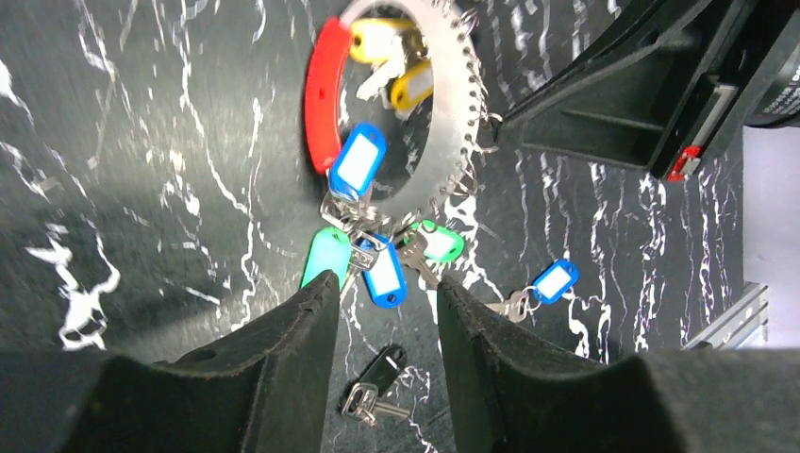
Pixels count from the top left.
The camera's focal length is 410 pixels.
Of the blue tag at 359,159 and the key at 362,408, the object farther from the gripper's fingertips is the key.
Sliding the yellow tag at 412,89 over to the key at 362,408 would move it in the image in this vertical direction: down.
In the image, the sideways direction away from the yellow tag at 412,89 for the gripper is left.
